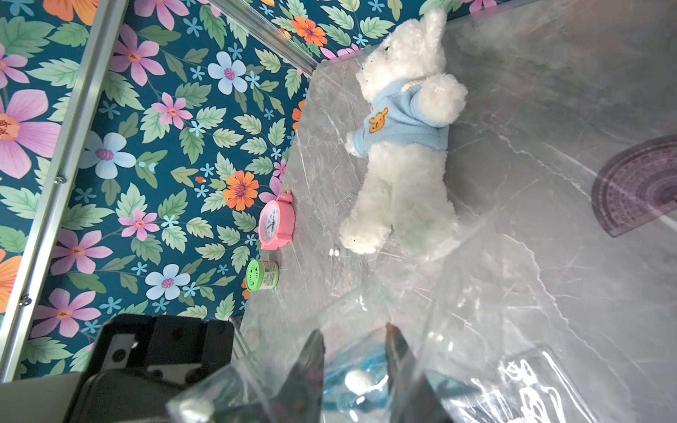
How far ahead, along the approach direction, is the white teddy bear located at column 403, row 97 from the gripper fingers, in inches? 10.0 in.
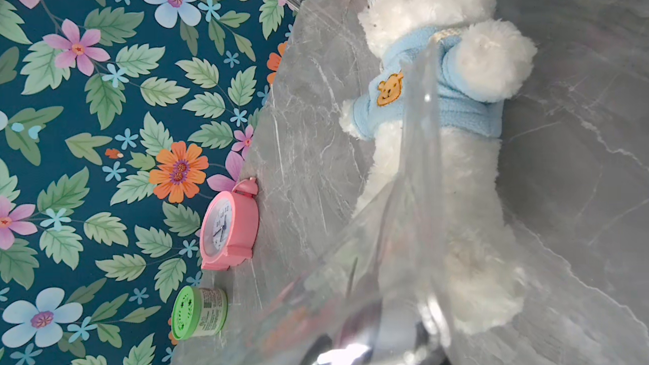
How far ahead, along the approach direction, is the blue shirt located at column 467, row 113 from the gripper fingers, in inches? 6.5 in.
